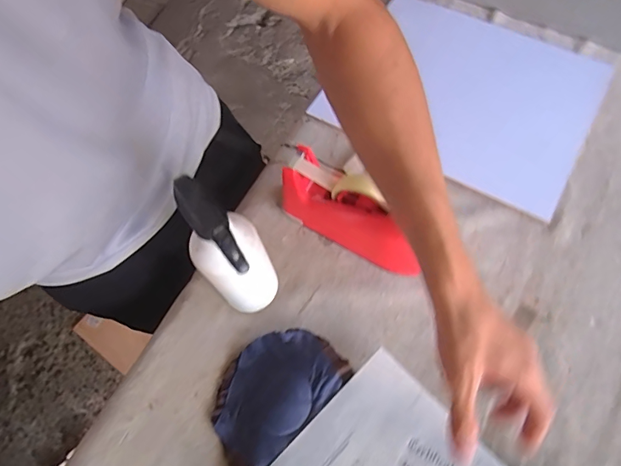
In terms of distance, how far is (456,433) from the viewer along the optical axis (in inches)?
12.02

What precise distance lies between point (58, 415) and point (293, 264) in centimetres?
104.5

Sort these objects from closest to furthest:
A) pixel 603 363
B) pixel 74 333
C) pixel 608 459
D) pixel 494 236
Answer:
pixel 608 459, pixel 603 363, pixel 494 236, pixel 74 333

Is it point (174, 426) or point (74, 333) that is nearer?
point (174, 426)

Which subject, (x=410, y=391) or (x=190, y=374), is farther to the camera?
(x=190, y=374)

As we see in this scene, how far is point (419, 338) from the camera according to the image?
515 millimetres

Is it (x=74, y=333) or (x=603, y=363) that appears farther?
(x=74, y=333)

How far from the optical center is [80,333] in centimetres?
131.5

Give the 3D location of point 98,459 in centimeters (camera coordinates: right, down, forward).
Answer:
(-23.5, 25.1, 49.1)

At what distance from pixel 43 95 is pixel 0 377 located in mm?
1379

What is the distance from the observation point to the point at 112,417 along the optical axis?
0.51m

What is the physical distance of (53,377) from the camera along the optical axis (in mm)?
1275

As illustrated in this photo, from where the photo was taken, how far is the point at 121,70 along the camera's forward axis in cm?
30.2

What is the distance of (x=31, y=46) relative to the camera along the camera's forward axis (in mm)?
222

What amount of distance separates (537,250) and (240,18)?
187.6 centimetres

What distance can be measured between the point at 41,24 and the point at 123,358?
1212 mm

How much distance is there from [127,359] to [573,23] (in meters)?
1.32

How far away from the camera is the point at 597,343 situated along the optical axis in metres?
0.49

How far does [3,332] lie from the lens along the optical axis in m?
1.38

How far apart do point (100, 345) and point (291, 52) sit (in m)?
1.32

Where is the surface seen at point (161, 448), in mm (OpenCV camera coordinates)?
(-164, 238, 484)

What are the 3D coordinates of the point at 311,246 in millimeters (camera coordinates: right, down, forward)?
(2, 18, 578)

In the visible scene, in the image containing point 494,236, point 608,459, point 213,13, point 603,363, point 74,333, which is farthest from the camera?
point 213,13
